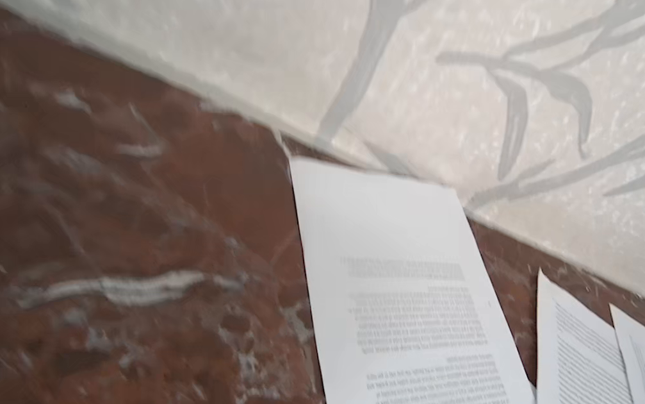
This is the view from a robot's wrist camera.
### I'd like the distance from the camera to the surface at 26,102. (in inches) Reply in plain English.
Its depth is about 13.6 inches.

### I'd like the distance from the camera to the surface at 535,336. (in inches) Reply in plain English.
Its depth is about 16.8 inches.

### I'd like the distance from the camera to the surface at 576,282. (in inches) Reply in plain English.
Its depth is about 20.2 inches.

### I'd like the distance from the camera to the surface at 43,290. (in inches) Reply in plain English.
Its depth is about 10.9 inches.

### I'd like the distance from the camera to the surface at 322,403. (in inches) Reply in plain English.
Its depth is about 11.9 inches.

